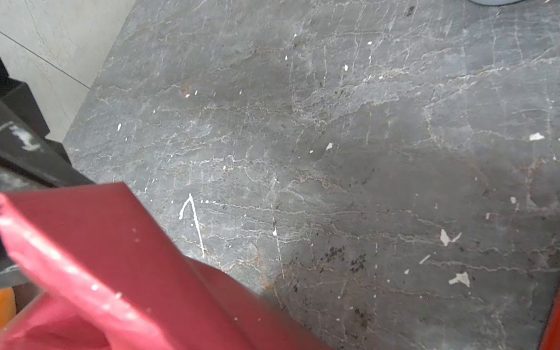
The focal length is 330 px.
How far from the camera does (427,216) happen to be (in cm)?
19.8

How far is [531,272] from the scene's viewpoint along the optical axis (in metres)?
0.156

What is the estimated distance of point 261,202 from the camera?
281mm

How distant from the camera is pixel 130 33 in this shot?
569mm

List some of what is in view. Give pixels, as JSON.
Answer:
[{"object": "paper", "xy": [171, 308]}]

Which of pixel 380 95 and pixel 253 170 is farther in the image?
pixel 253 170

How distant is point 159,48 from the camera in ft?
1.619

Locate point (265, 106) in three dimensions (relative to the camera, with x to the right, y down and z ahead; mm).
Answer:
(-13, -60, 325)

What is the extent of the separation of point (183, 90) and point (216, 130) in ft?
0.311

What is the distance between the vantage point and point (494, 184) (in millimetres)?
183

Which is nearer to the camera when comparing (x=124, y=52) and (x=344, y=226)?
(x=344, y=226)

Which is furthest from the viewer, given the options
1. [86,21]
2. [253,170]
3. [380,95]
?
[86,21]

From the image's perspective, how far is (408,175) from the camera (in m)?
0.216

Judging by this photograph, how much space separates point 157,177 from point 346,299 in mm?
260

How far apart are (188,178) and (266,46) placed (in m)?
0.152

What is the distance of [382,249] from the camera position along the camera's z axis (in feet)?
0.679

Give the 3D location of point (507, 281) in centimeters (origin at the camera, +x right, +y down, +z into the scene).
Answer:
(12.3, 5.4, 16.1)

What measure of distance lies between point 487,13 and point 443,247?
0.162 m
